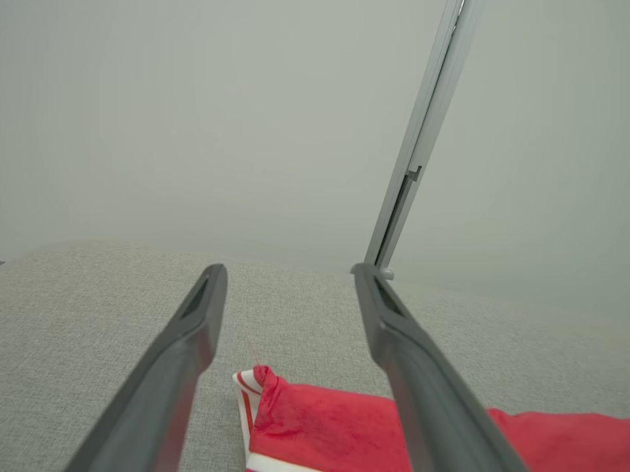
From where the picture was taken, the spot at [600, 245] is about 82 centimetres away.
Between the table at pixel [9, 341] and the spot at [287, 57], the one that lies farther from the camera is the spot at [287, 57].
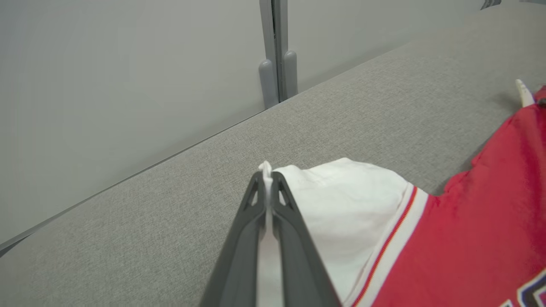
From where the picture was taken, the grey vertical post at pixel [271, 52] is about 51 centimetres away.
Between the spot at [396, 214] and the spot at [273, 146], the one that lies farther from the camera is the spot at [273, 146].
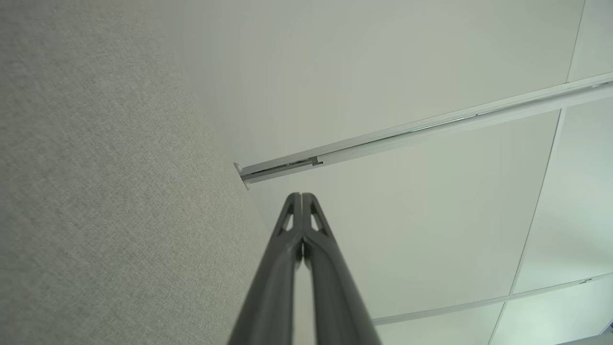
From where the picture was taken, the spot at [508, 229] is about 98 centimetres away.
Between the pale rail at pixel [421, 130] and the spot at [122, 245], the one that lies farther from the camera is the pale rail at pixel [421, 130].
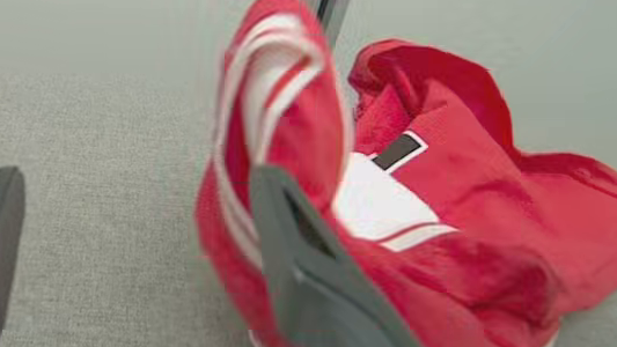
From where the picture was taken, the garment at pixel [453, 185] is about 31 centimetres away.
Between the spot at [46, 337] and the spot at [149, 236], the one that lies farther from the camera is the spot at [149, 236].
